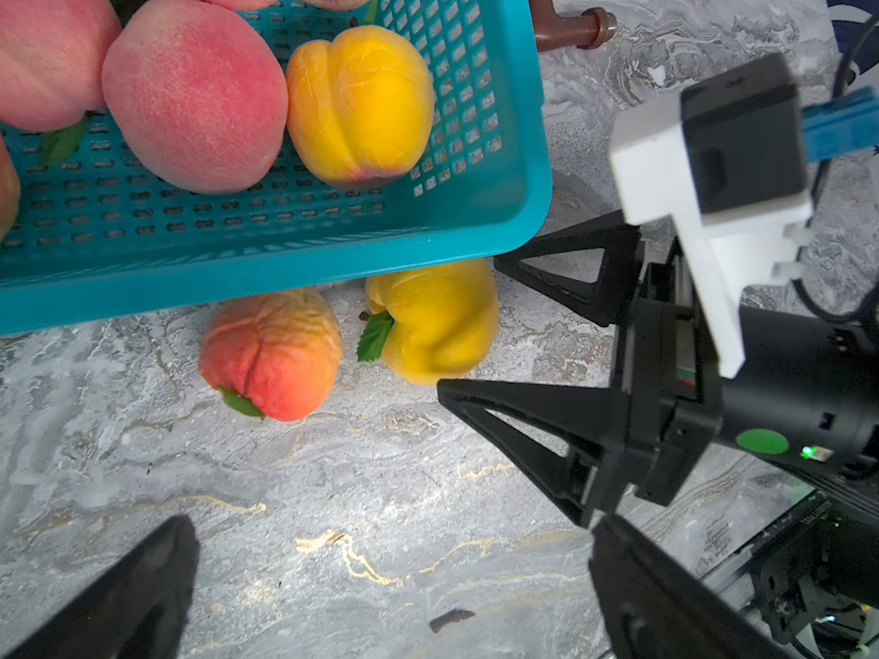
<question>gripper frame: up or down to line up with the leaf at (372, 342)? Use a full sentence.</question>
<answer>For pointing at the leaf at (372, 342), the required vertical shift in the gripper's own frame is down.</answer>
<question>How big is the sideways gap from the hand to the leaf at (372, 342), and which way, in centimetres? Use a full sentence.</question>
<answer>Seen from the wrist camera, the leaf at (372, 342) is offset from the fingertips by 1.3 centimetres to the left.</answer>
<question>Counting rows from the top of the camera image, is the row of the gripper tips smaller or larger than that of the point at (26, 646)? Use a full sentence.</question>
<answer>The row number is smaller for the gripper tips.</answer>
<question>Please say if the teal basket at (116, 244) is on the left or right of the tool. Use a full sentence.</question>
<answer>Compared with the jaws, the teal basket at (116, 244) is off to the left.</answer>
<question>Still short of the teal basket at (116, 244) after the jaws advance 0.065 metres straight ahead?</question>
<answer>yep</answer>
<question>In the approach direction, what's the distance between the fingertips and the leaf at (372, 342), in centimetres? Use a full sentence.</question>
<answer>The gripper's remaining advance to be level with the leaf at (372, 342) is 12.1 centimetres.</answer>
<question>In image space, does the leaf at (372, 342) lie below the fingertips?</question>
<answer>Nope.</answer>
